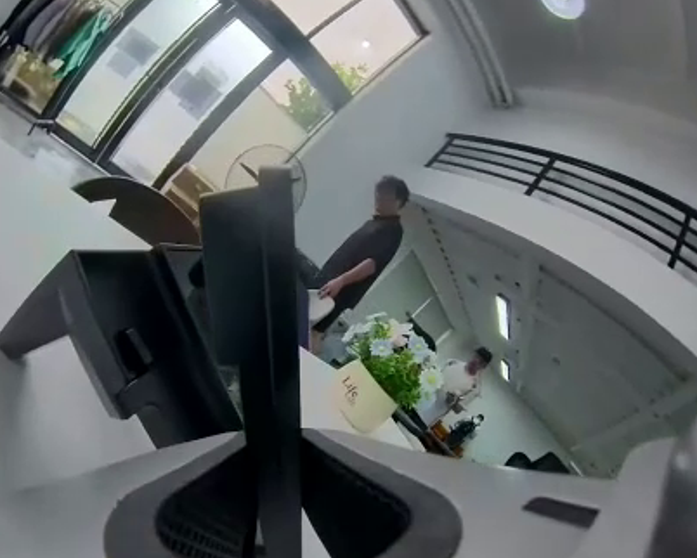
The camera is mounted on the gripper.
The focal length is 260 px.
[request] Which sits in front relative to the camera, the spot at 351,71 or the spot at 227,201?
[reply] the spot at 227,201
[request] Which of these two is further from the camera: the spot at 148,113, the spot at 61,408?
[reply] the spot at 148,113
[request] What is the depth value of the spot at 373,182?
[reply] 3.56 metres
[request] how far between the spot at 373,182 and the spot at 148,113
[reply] 2.87 metres
